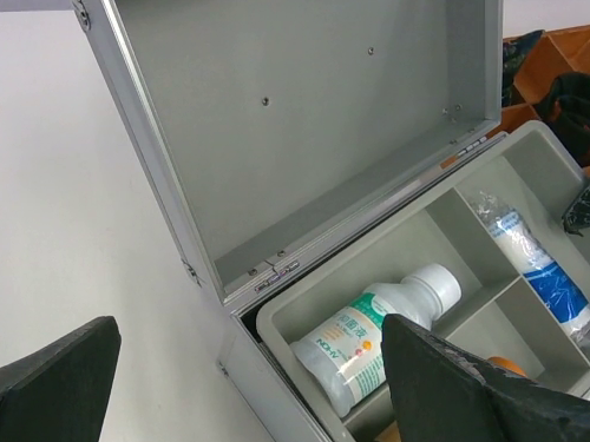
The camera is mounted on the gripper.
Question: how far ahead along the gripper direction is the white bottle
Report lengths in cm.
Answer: 4.3 centimetres.

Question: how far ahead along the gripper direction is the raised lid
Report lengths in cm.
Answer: 17.1 centimetres.

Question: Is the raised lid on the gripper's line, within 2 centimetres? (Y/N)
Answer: N.

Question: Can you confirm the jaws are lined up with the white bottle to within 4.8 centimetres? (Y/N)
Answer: N.

